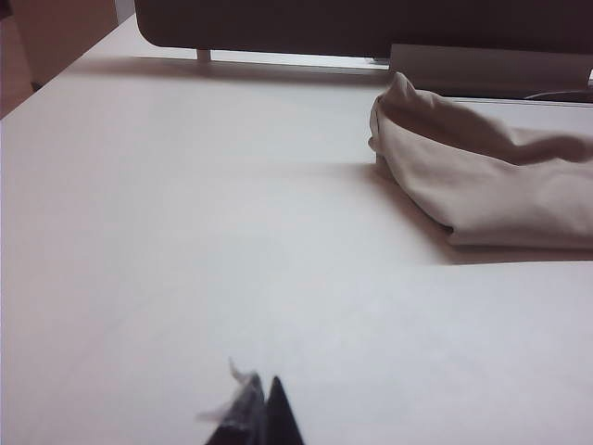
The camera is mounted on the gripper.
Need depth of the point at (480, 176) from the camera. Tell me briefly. Close to 38.1 centimetres.
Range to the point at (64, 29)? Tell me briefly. The point at (64, 29) sits about 139.3 centimetres away.
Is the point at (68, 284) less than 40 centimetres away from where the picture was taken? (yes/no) yes
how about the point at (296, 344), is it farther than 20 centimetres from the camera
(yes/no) yes
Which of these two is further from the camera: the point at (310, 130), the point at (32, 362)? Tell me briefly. the point at (310, 130)
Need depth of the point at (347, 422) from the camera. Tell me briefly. Close to 22.1 centimetres.
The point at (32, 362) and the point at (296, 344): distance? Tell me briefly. Best guess: 15.0 centimetres.
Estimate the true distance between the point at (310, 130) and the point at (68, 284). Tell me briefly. About 32.8 centimetres apart.
